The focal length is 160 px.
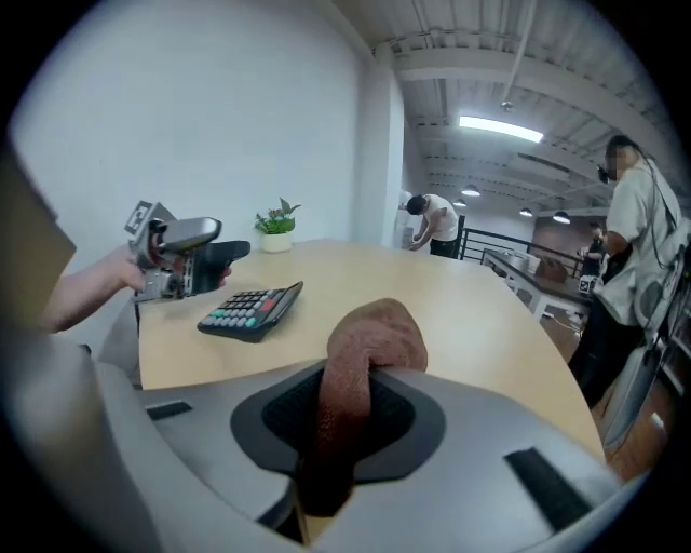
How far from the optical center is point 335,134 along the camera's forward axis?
0.954 meters

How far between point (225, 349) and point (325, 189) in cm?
111.0

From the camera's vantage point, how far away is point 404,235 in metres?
2.123

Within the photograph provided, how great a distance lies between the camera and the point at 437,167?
3.969m

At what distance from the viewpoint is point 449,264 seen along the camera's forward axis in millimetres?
653

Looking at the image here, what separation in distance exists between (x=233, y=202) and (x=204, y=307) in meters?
0.531

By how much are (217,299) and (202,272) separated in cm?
9.0

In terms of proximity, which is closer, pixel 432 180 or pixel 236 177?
pixel 236 177

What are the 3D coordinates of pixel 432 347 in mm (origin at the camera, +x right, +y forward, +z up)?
(123, 199, -100)

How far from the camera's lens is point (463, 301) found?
0.325m

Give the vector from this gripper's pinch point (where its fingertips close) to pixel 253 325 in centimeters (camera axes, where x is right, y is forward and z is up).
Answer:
(-10.8, 7.9, -1.1)

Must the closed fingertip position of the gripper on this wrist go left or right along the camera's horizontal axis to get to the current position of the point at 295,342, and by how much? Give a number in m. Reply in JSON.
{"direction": "left", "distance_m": 0.057}

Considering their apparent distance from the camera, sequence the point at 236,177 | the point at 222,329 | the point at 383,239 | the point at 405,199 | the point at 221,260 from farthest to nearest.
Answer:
the point at 405,199 > the point at 383,239 > the point at 236,177 > the point at 221,260 > the point at 222,329

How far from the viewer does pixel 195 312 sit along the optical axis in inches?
9.01

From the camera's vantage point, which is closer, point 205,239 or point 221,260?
point 205,239

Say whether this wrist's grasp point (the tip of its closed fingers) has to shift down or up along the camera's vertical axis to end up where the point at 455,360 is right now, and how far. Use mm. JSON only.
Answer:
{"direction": "down", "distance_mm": 58}

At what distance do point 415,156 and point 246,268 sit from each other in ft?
14.621

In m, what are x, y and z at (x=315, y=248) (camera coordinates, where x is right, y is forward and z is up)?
(-0.132, 0.755, 0.125)

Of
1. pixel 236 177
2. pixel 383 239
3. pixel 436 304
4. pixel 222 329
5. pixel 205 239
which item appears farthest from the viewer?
pixel 383 239

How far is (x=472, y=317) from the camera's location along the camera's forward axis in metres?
0.265

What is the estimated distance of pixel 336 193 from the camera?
45.41 inches

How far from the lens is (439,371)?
0.160m

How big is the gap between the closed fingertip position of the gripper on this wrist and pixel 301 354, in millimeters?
98

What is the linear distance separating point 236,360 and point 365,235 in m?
1.485

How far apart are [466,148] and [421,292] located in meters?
4.618

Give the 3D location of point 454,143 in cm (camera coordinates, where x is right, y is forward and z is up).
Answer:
(248.9, 262.7, 299.0)

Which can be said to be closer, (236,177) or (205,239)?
(205,239)
